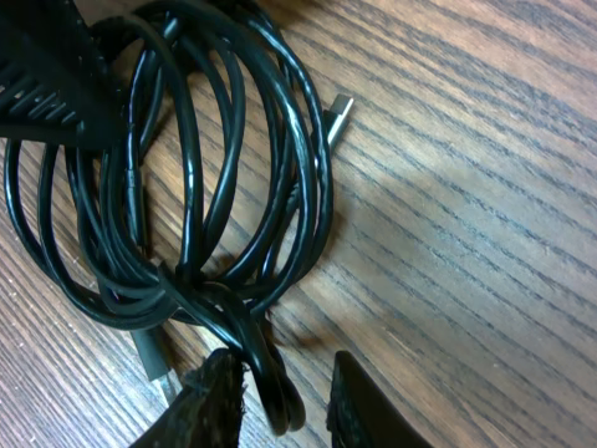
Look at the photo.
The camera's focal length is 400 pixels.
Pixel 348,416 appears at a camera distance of 73 millimeters.
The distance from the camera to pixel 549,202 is 133 millimeters.
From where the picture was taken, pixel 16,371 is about 169 millimeters away.
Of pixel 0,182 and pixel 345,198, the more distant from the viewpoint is pixel 0,182.
